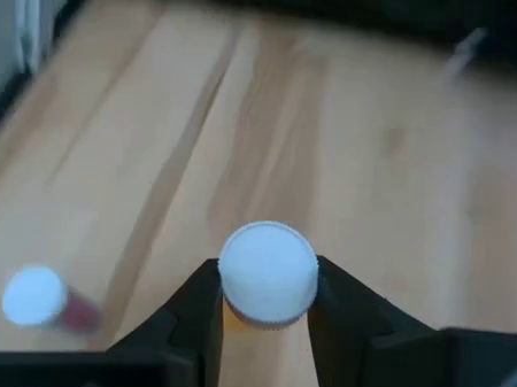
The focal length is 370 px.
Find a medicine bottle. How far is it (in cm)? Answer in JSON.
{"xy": [268, 273], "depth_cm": 9.8}
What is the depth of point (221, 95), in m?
0.279
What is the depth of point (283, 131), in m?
0.265
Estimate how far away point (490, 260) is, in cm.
22.4
